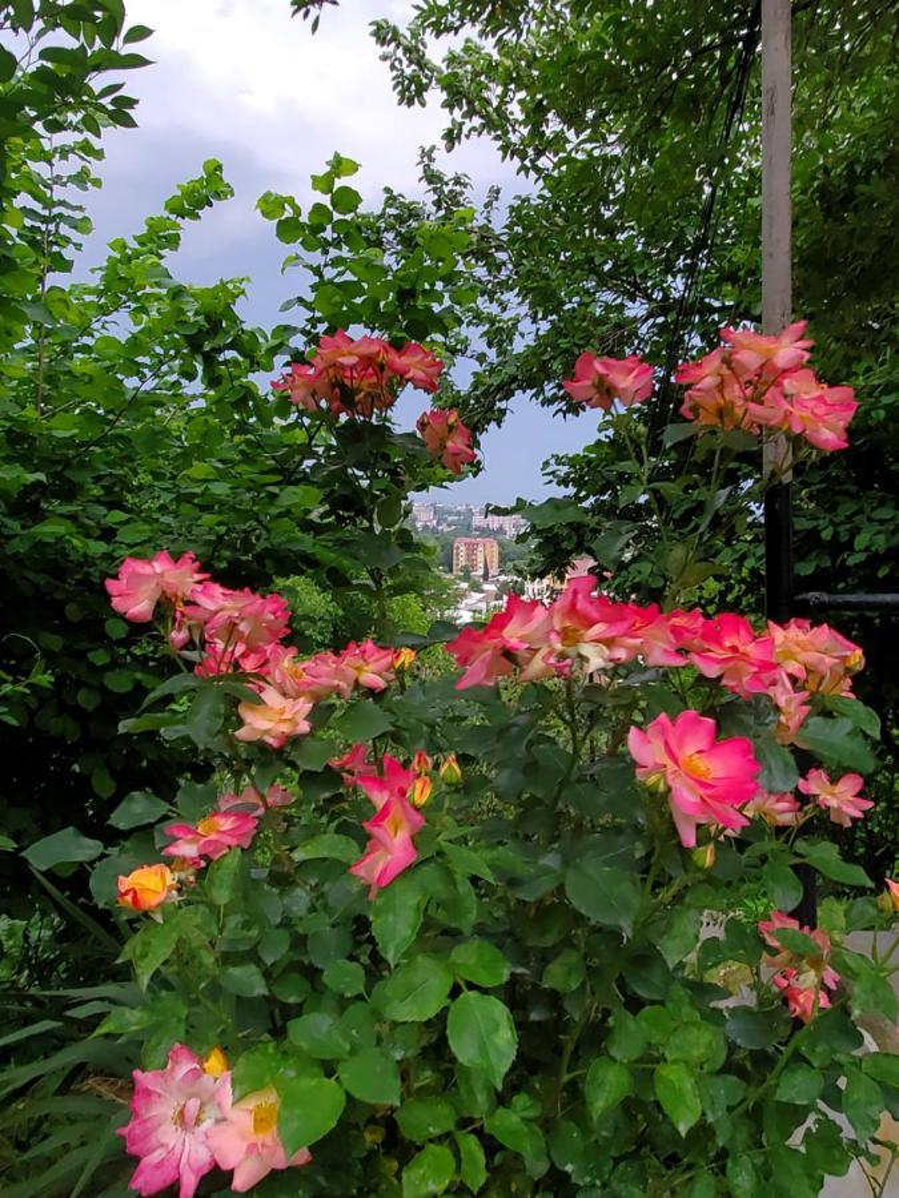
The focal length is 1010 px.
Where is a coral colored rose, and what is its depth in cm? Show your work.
Position in the image: (695, 771)
Edge pixels: (647, 726), (747, 820)
Span in the image = sqrt((747 - 647)**2 + (820 - 726)**2) = 137 px
Actual span ~ 8.2 cm
Distance = focal length * actual span / span in the image = 1010 * 8.2 / 137 = 60.5 cm
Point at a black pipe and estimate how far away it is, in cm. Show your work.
Position in the image: (778, 553)
Edge pixels: (778, 483), (778, 623)
Span in the image = 623 - 483 = 140 px
Actual span ~ 15.5 cm
Distance = focal length * actual span / span in the image = 1010 * 15.5 / 140 = 111.8 cm
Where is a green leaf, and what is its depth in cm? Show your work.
Position in the image: (482, 1034)
Edge pixels: (464, 995), (501, 1084)
Span in the image = sqrt((501 - 464)**2 + (1084 - 995)**2) = 96 px
Actual span ~ 5.4 cm
Distance = focal length * actual span / span in the image = 1010 * 5.4 / 96 = 56.8 cm
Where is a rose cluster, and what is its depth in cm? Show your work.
Position in the image: (687, 736)
Edge pixels: (464, 628), (859, 780)
Span in the image = sqrt((859 - 464)**2 + (780 - 628)**2) = 423 px
Actual span ~ 27.7 cm
Distance = focal length * actual span / span in the image = 1010 * 27.7 / 423 = 66.1 cm
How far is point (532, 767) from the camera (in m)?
0.730
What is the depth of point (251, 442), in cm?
143.6
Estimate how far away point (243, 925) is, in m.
0.667
